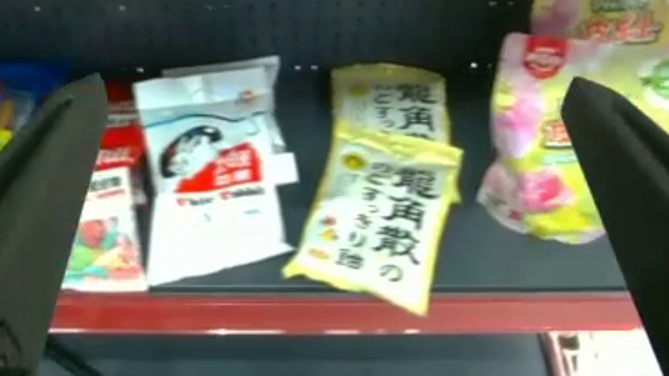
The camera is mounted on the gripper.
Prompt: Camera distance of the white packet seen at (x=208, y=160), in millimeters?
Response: Approximately 614 mm.

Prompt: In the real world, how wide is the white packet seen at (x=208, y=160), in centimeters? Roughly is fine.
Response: Roughly 12 cm.

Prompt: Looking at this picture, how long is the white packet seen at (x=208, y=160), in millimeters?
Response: Roughly 208 mm.

